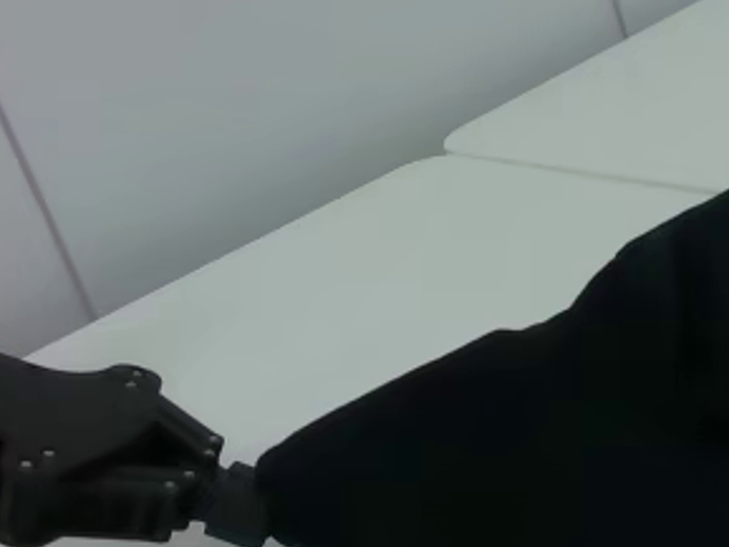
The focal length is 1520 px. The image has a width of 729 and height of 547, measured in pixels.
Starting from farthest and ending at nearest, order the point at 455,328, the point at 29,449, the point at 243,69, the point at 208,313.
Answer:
1. the point at 243,69
2. the point at 208,313
3. the point at 455,328
4. the point at 29,449

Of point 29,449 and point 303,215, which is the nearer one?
point 29,449

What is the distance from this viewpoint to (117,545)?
23.28 inches

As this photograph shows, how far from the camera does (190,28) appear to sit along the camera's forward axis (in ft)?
2.917

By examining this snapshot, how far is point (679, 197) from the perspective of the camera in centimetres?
70.1

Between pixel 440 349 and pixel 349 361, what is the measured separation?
0.047 m

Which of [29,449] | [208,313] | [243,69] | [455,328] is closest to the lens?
[29,449]

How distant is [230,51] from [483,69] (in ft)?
0.561

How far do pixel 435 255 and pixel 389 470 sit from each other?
26.4 centimetres

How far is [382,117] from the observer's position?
950 millimetres

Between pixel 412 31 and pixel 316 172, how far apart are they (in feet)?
0.353

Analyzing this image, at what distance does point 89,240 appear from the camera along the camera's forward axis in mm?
888

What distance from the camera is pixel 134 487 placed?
18.39 inches

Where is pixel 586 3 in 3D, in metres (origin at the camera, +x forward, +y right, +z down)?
(0.996, 0.146, -0.178)

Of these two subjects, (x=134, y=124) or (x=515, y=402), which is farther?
(x=134, y=124)

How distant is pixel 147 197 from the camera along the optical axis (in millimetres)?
898

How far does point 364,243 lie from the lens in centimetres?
80.0

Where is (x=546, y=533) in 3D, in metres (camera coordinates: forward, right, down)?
(0.460, 0.054, 0.078)

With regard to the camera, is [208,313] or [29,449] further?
[208,313]

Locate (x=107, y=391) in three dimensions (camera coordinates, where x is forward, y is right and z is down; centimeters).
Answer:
(49.2, -8.1, 3.7)

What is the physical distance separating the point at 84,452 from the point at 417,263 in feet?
1.004

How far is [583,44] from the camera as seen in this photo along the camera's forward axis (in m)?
1.002

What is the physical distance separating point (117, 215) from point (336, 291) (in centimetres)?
19.6
